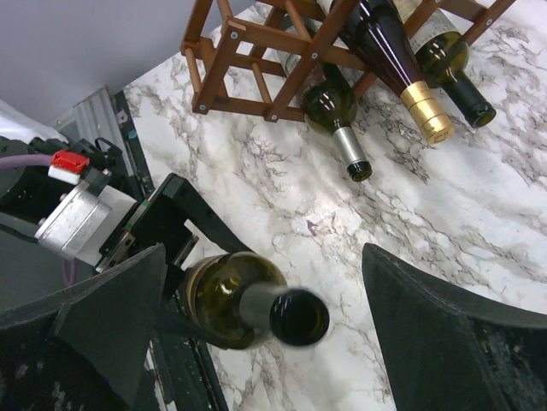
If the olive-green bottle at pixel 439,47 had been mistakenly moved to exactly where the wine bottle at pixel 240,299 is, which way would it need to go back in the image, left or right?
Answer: right
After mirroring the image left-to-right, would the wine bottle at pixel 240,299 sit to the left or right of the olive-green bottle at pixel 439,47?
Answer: right
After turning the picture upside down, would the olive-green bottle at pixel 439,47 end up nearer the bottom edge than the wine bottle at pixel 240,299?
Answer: yes
